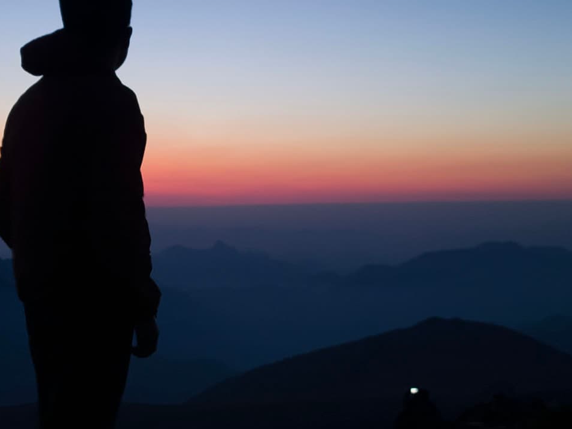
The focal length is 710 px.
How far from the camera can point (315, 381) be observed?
4788cm

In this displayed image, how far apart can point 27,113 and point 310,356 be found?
171ft

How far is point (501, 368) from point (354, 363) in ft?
32.5

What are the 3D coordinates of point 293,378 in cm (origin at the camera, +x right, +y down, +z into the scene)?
(32, 1088, 4976)

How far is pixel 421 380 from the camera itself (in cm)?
4320

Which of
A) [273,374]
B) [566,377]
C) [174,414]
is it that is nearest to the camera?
[174,414]

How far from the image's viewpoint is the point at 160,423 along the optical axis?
90.9 ft

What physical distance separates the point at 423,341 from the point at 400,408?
75.8 feet

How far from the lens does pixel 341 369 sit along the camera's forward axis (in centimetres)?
4973

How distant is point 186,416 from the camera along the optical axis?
29070mm

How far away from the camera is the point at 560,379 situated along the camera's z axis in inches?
1712

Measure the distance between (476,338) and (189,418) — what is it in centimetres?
2832

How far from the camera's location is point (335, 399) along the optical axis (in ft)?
110

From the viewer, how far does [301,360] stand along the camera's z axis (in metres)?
53.5

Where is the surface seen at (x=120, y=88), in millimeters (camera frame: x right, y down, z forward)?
(-793, -603, 3318)

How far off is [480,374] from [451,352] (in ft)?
20.9

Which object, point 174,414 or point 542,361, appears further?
point 542,361

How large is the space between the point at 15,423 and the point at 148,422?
540 centimetres

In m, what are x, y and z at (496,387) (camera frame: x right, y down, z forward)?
(8.76, 7.22, 32.93)

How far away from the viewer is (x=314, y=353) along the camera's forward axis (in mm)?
55538

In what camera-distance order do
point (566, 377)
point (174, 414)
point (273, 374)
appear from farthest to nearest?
1. point (273, 374)
2. point (566, 377)
3. point (174, 414)

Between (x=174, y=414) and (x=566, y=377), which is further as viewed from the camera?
(x=566, y=377)
